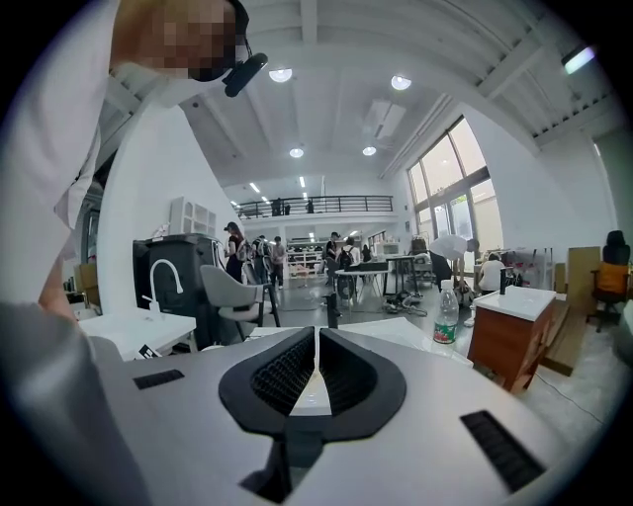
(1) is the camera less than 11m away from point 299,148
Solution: Yes.
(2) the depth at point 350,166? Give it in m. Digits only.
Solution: 5.41
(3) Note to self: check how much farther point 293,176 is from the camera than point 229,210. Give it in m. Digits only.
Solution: 1.78
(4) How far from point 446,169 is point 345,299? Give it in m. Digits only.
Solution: 4.67
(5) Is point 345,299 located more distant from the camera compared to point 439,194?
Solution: No.
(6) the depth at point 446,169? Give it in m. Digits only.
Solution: 3.21
